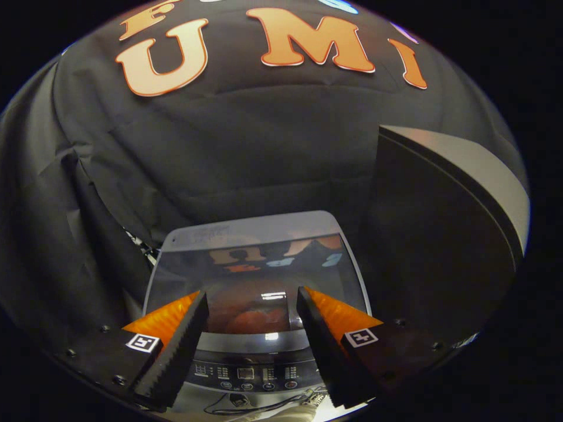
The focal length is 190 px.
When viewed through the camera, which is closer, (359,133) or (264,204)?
(359,133)

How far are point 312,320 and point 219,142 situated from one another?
16.80 inches

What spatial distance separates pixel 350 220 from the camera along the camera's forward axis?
57.1cm

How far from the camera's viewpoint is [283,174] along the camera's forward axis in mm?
477

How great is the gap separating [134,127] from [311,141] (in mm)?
438

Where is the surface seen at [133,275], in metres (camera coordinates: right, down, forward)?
(-0.380, 0.193, 0.366)

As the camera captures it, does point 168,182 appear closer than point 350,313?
No

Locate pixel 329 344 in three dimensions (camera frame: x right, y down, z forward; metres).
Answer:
(0.028, 0.074, 0.070)

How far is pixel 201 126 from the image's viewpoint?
365mm

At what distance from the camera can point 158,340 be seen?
0.187ft

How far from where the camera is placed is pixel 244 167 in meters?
0.454

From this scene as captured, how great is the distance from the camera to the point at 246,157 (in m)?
0.437

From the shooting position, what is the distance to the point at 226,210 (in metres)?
0.518

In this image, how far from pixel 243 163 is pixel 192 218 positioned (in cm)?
23.7

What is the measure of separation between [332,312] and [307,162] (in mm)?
413

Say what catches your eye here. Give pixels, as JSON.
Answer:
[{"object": "top-loading washing machine", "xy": [176, 276]}, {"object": "control panel", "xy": [246, 371]}, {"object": "thin cable", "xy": [246, 405]}]

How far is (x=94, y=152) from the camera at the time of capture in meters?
0.331

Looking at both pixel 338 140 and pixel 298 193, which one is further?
pixel 298 193
